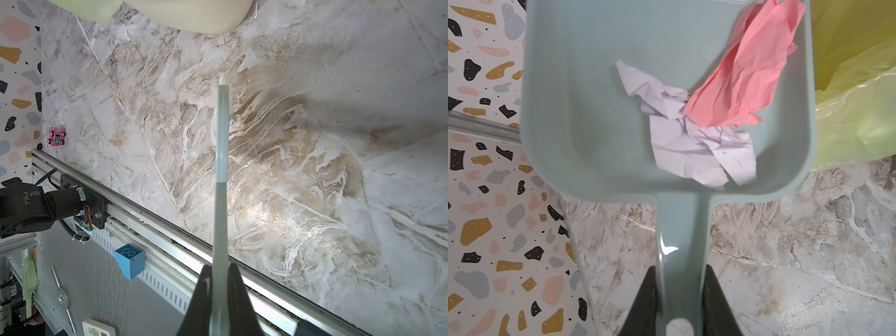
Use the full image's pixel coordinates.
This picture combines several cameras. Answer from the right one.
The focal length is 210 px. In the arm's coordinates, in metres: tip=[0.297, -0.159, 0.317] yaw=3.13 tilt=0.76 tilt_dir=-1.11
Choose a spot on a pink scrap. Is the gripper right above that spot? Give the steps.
Pink scrap: at (746, 73)
Going straight down, the gripper lands at: (675, 282)
Gap right in the picture: about 0.037 m
Gap up in the picture: about 0.094 m
Picture right, in the arm's axes = (cos(yaw), sin(yaw)) = (cos(3.13), sin(3.13)) = (-1.000, 0.012)
Picture up, in the arm's axes = (-sin(yaw), cos(yaw)) = (-0.012, -1.000)
Move = gap right * picture right + gap up * picture up = 0.037 * (-1.000, 0.012) + 0.094 * (-0.012, -1.000) = (-0.038, -0.094) m
New position = tip + move = (0.297, -0.159) + (-0.038, -0.094) = (0.259, -0.253) m
Length of the move = sqrt((-0.038)^2 + (-0.094)^2) = 0.101 m
Lined up (within 0.02 m)? 0.101 >= 0.02, so no
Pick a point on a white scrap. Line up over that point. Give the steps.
White scrap: at (689, 146)
Going straight down, the gripper lands at: (675, 282)
Gap right in the picture: about 0.006 m
Gap up in the picture: about 0.060 m
Picture right, in the arm's axes = (cos(yaw), sin(yaw)) = (cos(3.13), sin(3.13)) = (-1.000, 0.012)
Picture up, in the arm's axes = (-sin(yaw), cos(yaw)) = (-0.012, -1.000)
Move = gap right * picture right + gap up * picture up = 0.006 * (-1.000, 0.012) + 0.060 * (-0.012, -1.000) = (-0.007, -0.060) m
New position = tip + move = (0.297, -0.159) + (-0.007, -0.060) = (0.290, -0.219) m
Length of the move = sqrt((-0.007)^2 + (-0.060)^2) = 0.060 m
Lined up to begin with (within 0.02 m)? 0.060 >= 0.02, so no
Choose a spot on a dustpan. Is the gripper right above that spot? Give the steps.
Dustpan: at (591, 95)
Going straight down, the gripper lands at: (675, 282)
Gap right in the picture: about -0.037 m
Gap up in the picture: about 0.083 m
Picture right, in the arm's axes = (cos(yaw), sin(yaw)) = (cos(3.13), sin(3.13)) = (-1.000, 0.012)
Picture up, in the arm's axes = (-sin(yaw), cos(yaw)) = (-0.012, -1.000)
Move = gap right * picture right + gap up * picture up = -0.037 * (-1.000, 0.012) + 0.083 * (-0.012, -1.000) = (0.036, -0.083) m
New position = tip + move = (0.297, -0.159) + (0.036, -0.083) = (0.333, -0.242) m
Length of the move = sqrt(0.036^2 + (-0.083)^2) = 0.090 m
Lined up (within 0.02 m)? 0.090 >= 0.02, so no
